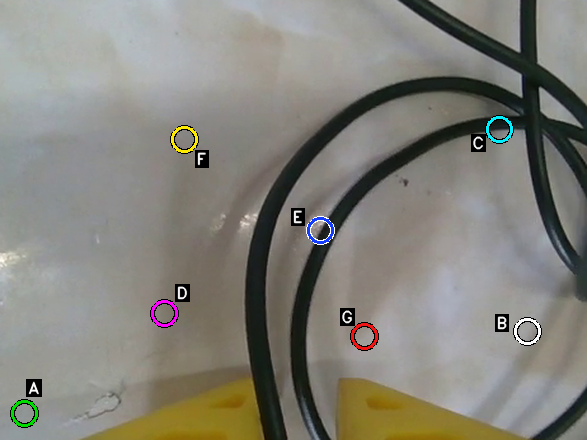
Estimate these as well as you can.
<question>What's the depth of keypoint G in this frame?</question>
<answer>approximately 0.103 m</answer>
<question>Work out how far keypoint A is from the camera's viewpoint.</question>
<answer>approximately 0.083 m</answer>
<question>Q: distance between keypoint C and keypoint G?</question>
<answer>approximately 0.056 m</answer>
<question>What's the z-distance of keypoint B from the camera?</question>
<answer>approximately 0.116 m</answer>
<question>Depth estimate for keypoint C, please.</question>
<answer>approximately 0.112 m</answer>
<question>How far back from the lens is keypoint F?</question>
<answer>approximately 0.092 m</answer>
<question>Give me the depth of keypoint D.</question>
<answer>approximately 0.091 m</answer>
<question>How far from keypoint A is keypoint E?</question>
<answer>approximately 0.060 m</answer>
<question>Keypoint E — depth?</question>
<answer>approximately 0.097 m</answer>
